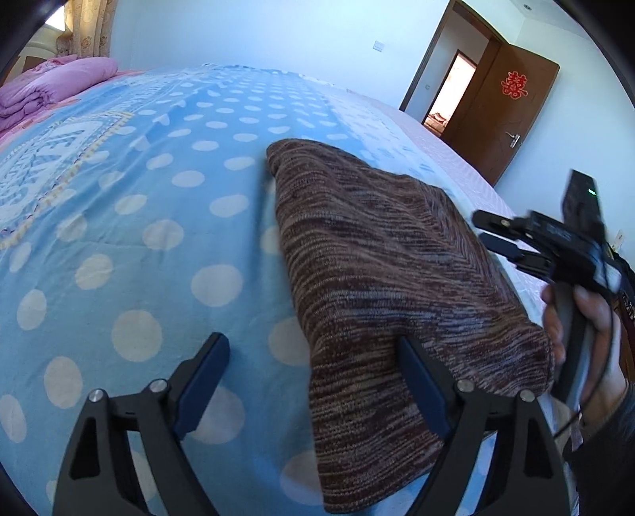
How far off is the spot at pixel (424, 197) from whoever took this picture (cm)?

21.0 cm

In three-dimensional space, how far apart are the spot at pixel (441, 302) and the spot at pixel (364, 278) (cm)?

5.6 cm

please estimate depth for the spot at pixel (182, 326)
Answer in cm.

11.2 cm

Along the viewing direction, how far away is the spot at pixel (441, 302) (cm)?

12.9 cm

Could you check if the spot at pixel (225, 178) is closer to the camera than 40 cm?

Yes

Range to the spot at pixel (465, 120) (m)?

1.882 m

